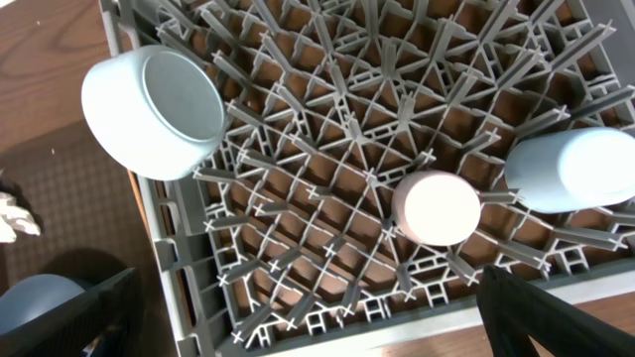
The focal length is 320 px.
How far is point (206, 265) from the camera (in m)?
0.372
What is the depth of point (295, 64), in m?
0.394
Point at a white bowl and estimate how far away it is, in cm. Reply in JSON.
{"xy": [151, 98], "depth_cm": 23.9}
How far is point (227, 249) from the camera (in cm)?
38.6
